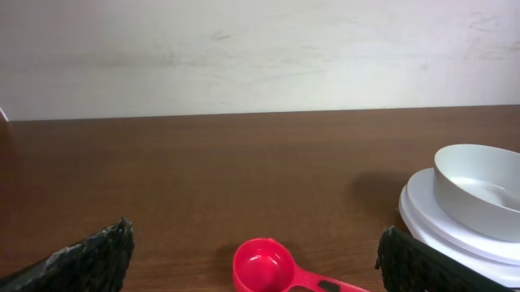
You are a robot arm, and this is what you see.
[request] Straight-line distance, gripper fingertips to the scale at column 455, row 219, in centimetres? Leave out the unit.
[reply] 26.5
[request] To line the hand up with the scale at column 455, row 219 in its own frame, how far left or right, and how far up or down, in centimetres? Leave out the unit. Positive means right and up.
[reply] [19.9, -11.1]
